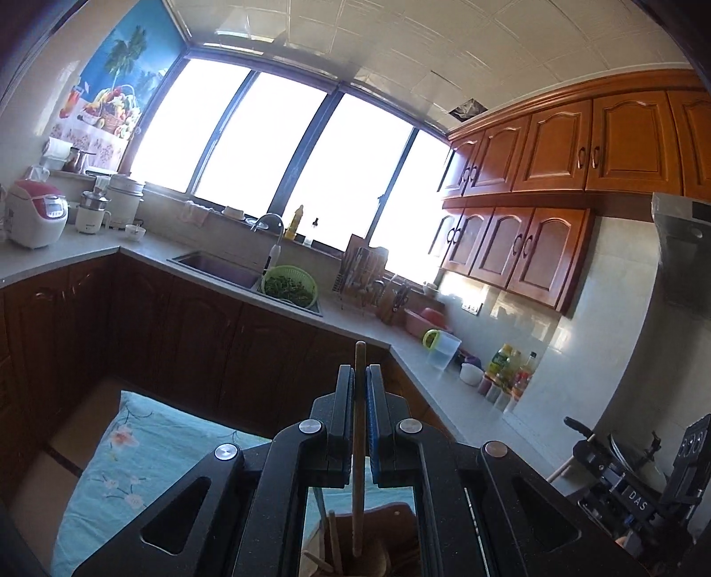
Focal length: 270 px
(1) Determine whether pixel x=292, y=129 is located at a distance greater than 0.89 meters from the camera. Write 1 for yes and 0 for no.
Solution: 1
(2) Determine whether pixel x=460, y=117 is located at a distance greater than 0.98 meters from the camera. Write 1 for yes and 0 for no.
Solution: 1
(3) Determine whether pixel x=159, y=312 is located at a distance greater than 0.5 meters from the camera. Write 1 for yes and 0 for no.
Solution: 1
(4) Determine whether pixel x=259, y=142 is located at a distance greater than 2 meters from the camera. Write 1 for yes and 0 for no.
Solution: 0
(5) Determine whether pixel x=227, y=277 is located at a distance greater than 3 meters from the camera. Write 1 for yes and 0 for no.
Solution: 0
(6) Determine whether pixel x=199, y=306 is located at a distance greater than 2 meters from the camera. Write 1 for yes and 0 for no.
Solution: 0
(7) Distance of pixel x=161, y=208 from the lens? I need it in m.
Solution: 1.35 meters.
